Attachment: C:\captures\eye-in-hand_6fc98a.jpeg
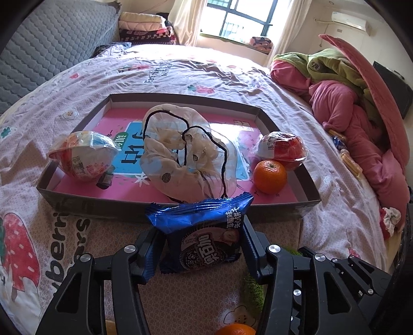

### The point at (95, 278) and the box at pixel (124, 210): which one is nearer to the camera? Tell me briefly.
Closer: the point at (95, 278)

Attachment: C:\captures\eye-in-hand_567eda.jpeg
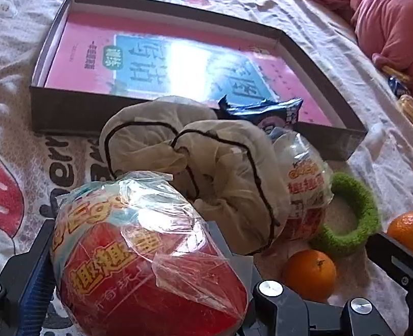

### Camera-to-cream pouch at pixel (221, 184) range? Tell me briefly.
17.0 cm, roughly.

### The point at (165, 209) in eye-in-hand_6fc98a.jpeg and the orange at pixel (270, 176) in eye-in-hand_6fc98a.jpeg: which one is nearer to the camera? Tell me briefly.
The point at (165, 209) in eye-in-hand_6fc98a.jpeg.

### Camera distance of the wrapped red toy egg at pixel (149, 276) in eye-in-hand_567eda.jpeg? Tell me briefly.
I'd say 7.2 cm.

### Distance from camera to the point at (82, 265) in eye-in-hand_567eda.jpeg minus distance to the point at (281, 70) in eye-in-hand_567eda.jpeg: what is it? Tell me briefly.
Roughly -31.3 cm.

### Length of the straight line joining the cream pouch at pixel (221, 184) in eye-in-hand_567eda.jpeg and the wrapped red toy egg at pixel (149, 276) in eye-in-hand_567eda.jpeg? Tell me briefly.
I'd say 10.2 cm.

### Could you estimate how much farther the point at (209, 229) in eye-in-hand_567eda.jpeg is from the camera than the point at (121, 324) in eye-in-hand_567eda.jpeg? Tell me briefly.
The point at (209, 229) in eye-in-hand_567eda.jpeg is 2.9 cm farther back.

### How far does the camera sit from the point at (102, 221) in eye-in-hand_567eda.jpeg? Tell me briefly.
Roughly 8.1 cm.

